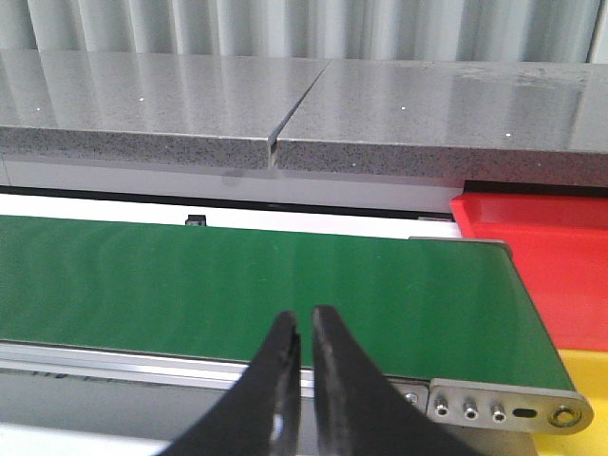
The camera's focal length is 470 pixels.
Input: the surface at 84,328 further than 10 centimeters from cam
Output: yes
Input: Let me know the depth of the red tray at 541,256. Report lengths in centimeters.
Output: 48.2 centimeters
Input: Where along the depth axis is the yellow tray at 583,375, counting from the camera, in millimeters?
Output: 322 millimeters
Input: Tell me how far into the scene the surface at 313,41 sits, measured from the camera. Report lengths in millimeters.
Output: 1057 millimeters
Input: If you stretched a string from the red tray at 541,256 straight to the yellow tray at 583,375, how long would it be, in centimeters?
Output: 18.2 centimeters
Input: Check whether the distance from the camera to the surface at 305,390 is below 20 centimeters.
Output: yes
